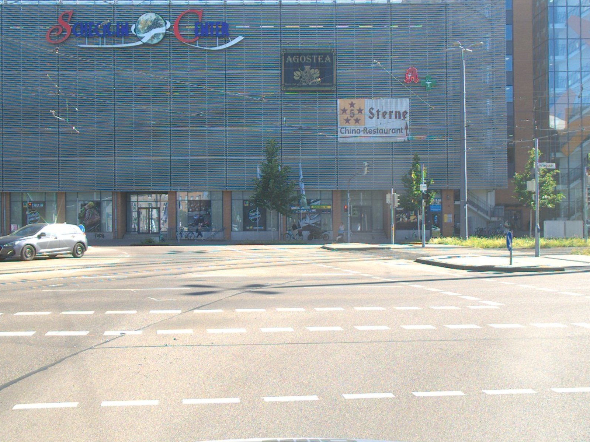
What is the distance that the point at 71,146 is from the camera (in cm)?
5674

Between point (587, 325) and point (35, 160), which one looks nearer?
point (587, 325)

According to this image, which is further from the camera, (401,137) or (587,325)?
(401,137)

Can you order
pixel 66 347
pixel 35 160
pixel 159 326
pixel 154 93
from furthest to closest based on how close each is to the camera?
1. pixel 154 93
2. pixel 35 160
3. pixel 159 326
4. pixel 66 347

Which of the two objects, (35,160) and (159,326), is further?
(35,160)

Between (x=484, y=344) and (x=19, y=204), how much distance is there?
57.8 m

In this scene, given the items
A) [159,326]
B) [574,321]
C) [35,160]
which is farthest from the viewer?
[35,160]

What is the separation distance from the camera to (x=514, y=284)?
13910mm

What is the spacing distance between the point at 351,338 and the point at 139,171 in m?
52.1

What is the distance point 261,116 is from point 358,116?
31.0 ft

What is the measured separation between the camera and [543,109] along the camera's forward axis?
6462cm

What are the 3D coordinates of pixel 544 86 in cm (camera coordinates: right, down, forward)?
(2671, -1380, 6457)

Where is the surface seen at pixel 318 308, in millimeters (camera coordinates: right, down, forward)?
(395, 1412, 10076)

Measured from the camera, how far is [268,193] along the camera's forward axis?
4844cm

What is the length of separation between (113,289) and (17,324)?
164 inches

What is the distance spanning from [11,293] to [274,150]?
125 feet

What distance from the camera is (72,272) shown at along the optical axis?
56.2 feet

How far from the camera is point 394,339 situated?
7.74m

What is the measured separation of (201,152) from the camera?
57.2m

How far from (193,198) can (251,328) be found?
50713 mm

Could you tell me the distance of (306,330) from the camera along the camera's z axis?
820cm

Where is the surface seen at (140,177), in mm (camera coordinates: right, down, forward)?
(-14922, -3993, 56975)

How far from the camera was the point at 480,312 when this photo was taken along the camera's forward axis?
999cm
